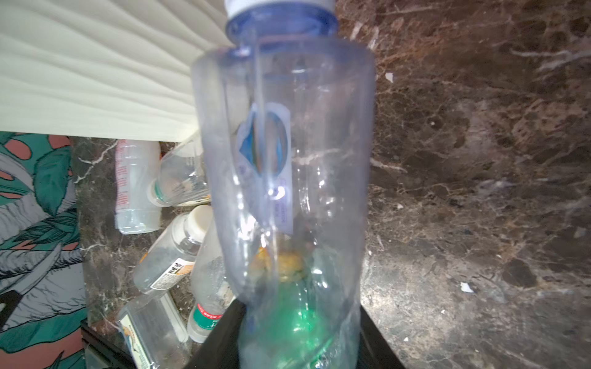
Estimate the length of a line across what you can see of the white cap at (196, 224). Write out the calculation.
Actual size ≈ 3.6 cm
Edges: (191, 236), (205, 205)
Apparent size = sqrt((205 - 191)^2 + (236 - 205)^2) = 34 px
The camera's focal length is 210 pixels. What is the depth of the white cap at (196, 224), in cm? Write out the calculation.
Depth = focal length * actual size / apparent size = 210 * 3.6 / 34 = 22.2 cm
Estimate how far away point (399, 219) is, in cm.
16.9
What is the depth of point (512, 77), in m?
0.132
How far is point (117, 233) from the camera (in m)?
0.433
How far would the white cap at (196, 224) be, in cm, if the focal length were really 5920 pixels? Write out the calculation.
Depth = focal length * actual size / apparent size = 5920 * 3.6 / 34 = 626.8 cm
